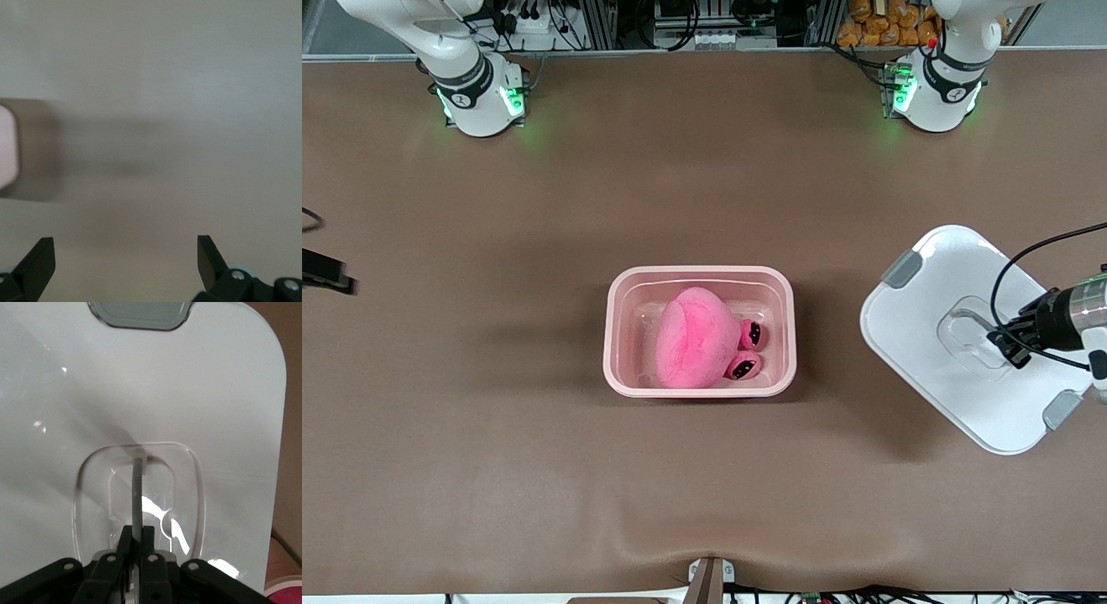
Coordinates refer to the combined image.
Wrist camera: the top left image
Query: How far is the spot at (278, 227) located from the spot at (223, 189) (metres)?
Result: about 0.149 m
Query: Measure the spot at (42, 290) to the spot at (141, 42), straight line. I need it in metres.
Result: about 0.480 m
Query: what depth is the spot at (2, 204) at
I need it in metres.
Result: about 0.619 m
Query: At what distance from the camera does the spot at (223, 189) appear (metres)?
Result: about 0.542 m
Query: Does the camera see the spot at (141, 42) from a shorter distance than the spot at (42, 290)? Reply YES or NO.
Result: NO
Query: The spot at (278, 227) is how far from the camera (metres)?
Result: about 0.544 m
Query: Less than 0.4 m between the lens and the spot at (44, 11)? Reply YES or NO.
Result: NO
